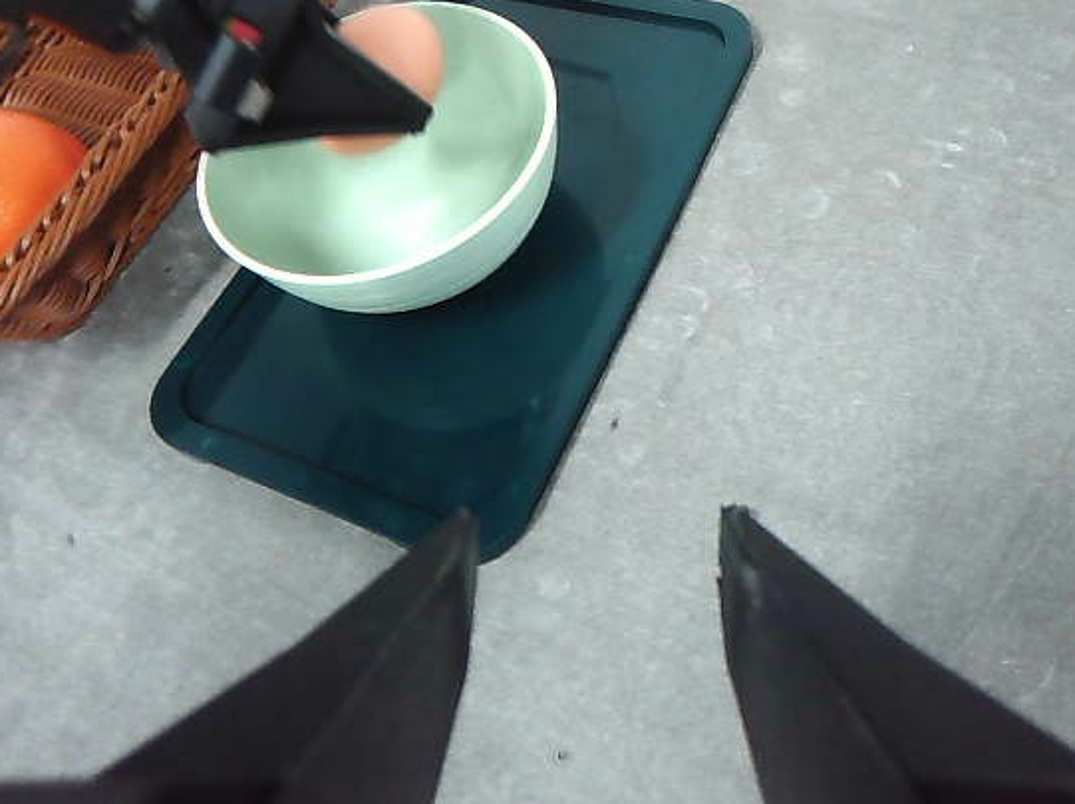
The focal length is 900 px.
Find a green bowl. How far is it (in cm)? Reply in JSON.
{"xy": [402, 227], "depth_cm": 36.2}
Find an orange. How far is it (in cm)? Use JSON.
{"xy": [8, 159], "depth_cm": 35.0}
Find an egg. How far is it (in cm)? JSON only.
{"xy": [392, 34], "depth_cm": 33.1}
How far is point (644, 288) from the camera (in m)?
0.342
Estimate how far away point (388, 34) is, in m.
0.331
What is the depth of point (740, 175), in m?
0.361
